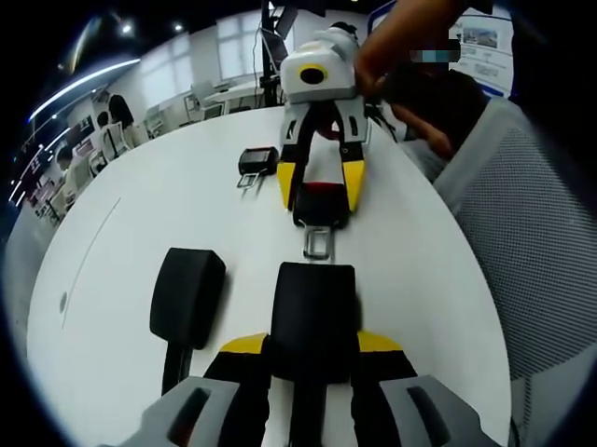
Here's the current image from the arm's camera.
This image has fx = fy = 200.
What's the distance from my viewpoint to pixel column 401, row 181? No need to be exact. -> Maybe 9 inches.
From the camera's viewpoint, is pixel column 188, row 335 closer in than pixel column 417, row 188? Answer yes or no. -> Yes.
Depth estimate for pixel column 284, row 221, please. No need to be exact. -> Pixel column 284, row 221 sits about 8 inches away.
